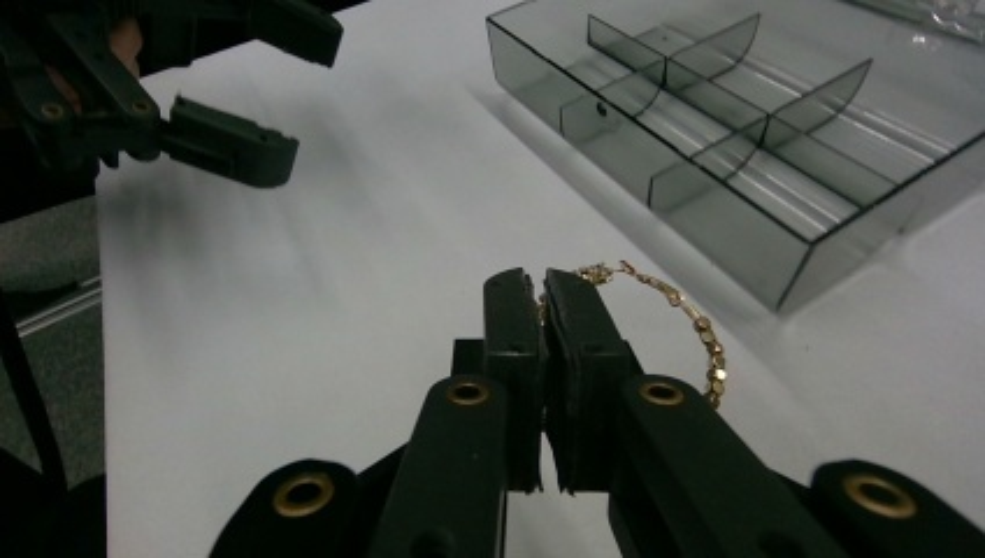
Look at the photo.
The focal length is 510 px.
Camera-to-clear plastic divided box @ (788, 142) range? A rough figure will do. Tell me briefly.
22 cm.
